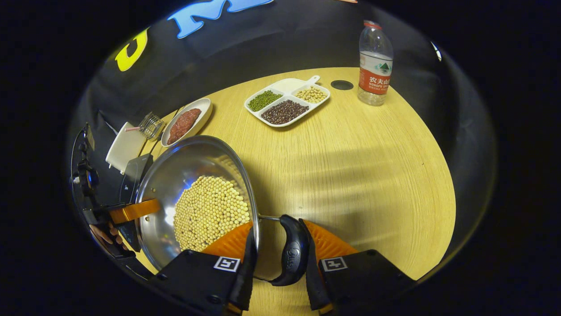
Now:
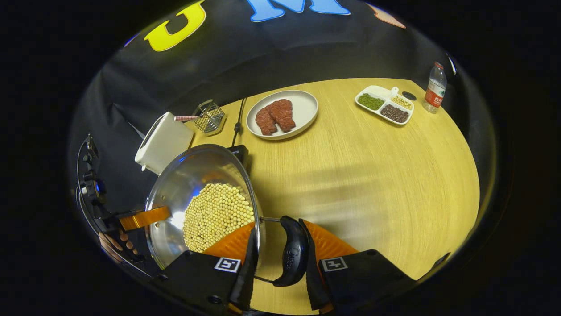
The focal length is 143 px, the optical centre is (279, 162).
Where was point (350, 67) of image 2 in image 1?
[273, 61]
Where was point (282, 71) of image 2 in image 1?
[207, 78]
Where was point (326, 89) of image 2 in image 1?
[238, 92]
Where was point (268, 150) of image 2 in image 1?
hidden
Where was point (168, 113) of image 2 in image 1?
[126, 123]
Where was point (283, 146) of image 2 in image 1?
hidden
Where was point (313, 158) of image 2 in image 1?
hidden
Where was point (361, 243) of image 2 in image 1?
hidden
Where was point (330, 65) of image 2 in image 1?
[250, 64]
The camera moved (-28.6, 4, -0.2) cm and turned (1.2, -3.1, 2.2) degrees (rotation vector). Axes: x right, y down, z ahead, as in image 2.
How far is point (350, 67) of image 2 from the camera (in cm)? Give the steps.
Match in image 1: (273, 61)
Lens distortion: too large to triangulate
Depth by eye ≈ 38.3 cm
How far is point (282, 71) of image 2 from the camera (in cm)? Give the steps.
Match in image 1: (207, 78)
Lens distortion: too large to triangulate
Depth by eye ≈ 44.6 cm
